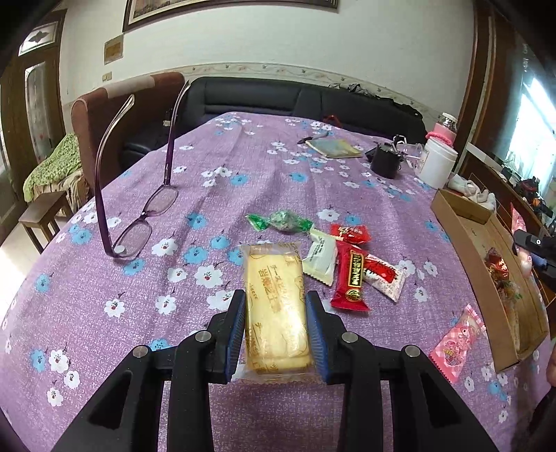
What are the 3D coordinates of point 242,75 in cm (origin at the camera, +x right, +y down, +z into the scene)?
(-24.7, -126.2, 127.8)

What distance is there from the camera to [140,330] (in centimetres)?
12.6

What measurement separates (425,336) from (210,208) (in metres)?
0.262

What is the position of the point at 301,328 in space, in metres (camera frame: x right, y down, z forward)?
(0.014, 0.047, 0.106)

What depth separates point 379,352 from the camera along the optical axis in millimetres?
71

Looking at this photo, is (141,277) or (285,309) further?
(141,277)

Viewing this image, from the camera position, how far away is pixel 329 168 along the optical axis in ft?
1.150

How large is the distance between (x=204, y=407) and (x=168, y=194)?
252 mm

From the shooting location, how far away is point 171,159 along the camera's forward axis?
23.0cm

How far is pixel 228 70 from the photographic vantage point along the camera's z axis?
1.248 m

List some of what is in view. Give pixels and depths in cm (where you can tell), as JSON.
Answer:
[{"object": "green candy", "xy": [283, 222], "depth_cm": 21.3}, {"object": "white packet", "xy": [321, 257], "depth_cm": 18.3}, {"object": "notebook", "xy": [335, 148], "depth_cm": 41.9}, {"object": "pink packet", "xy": [459, 342]}, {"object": "yellow cheese cake pack", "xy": [275, 299], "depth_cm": 11.6}, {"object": "box", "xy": [480, 254]}]

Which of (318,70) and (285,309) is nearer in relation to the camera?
(285,309)

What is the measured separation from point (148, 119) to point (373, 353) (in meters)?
1.572

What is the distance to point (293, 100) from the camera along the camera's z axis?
3.880 ft

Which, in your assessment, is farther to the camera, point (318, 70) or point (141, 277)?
point (318, 70)

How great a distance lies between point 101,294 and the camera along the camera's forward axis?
0.450 ft

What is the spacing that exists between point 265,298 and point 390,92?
1812mm

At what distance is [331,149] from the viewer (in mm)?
412
